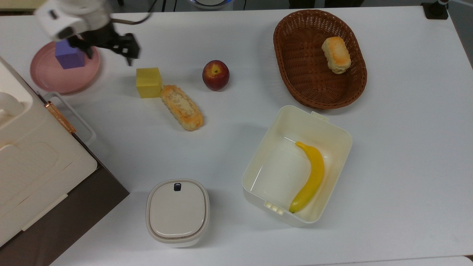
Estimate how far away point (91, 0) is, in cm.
54.8
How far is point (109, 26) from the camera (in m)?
0.633
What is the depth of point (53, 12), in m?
0.571
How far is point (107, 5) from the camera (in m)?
0.586
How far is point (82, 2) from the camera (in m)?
0.543
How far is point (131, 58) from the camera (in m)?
0.749
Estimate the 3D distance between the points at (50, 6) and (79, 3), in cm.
7.4
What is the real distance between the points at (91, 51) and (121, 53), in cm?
10.1
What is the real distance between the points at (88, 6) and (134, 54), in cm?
17.5
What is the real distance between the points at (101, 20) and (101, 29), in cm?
3.1
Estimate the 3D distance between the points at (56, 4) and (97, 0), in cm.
7.8
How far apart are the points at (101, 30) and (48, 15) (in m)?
0.089
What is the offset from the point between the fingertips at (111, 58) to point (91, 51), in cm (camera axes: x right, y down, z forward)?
-4.1, -1.4, -1.2
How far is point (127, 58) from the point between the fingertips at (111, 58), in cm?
6.0
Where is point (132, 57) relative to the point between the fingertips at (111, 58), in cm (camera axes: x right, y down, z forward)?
5.9, 0.4, -3.3
